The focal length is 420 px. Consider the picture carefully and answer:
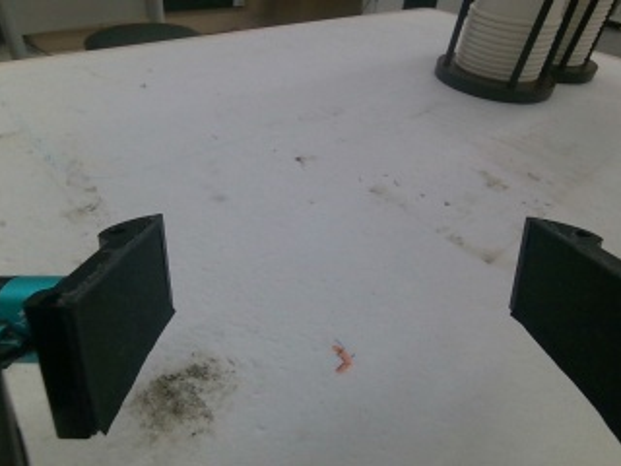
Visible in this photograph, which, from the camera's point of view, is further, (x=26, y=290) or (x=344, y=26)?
(x=344, y=26)

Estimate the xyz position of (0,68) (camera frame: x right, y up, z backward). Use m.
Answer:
(-0.244, 0.129, -0.322)

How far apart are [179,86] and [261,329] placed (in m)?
0.247

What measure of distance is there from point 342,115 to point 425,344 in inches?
8.01

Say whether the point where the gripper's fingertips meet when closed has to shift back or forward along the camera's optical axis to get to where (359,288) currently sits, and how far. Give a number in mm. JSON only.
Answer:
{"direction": "forward", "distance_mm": 59}

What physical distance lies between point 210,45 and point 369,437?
39.9 centimetres

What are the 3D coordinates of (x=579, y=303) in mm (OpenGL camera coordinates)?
(51, -13, -80)

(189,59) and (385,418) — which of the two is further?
(189,59)

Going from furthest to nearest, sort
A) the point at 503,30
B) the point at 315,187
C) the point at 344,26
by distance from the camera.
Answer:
the point at 344,26 > the point at 503,30 > the point at 315,187

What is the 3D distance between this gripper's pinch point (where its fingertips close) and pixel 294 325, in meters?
0.051

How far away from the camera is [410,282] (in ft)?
0.581

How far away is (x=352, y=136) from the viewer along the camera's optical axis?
0.926 feet

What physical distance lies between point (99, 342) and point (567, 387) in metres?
0.148

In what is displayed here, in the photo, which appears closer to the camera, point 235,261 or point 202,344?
point 202,344

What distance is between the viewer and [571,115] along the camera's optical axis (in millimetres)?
354

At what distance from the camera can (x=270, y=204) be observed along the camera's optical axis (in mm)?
211

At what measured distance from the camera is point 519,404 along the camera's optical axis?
0.449 feet

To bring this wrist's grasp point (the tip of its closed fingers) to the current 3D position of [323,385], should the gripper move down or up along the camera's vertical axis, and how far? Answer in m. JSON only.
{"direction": "down", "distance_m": 0.043}

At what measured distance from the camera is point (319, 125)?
0.292 meters

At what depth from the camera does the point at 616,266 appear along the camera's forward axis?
74 mm

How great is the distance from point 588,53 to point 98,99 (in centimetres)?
46.7

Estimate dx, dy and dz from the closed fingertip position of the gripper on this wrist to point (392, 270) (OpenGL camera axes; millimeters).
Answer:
(27, -10, -69)

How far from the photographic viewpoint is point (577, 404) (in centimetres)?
13.9

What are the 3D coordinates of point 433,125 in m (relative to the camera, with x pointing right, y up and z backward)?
(0.090, 0.079, -0.310)

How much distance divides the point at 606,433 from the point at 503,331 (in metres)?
0.043

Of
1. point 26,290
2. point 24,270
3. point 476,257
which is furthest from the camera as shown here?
point 476,257

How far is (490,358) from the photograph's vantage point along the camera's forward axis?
0.151 m
